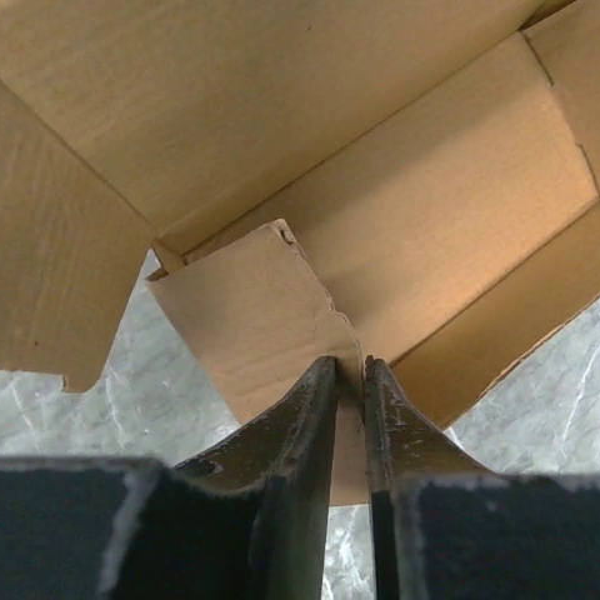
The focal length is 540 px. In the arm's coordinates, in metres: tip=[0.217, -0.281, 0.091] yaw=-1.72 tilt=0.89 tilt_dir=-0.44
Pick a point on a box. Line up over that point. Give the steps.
Box: pixel (433, 238)
Going straight down, the gripper lands at: (296, 336)
Gap right in the picture ~ 0.058 m
Gap up in the picture ~ 0.042 m
Picture right, in the arm's axes = (cos(yaw), sin(yaw)) = (cos(-1.72), sin(-1.72)) = (-0.149, -0.989)
Picture up, in the arm's axes = (-sin(yaw), cos(yaw)) = (0.989, -0.149)
Move = gap right * picture right + gap up * picture up = 0.058 * (-0.149, -0.989) + 0.042 * (0.989, -0.149) = (0.033, -0.064) m
Target = tip + move = (0.217, -0.281) + (0.033, -0.064) = (0.250, -0.345) m
Distance to move = sqrt(0.033**2 + (-0.064)**2) = 0.072 m
Already lined up (within 0.02 m)? 0.072 >= 0.02, so no
